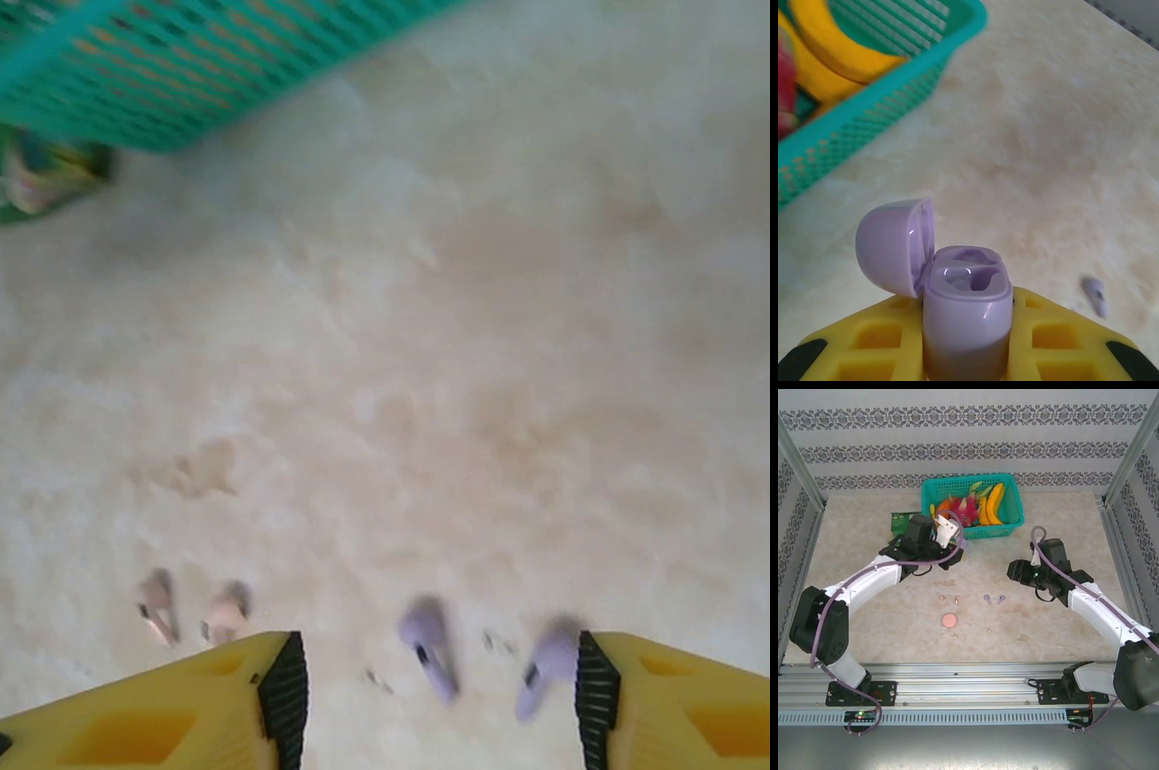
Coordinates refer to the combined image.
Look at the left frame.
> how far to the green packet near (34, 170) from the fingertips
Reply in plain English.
From the end effector fingertips to the green packet near (34, 170) it is 418mm.
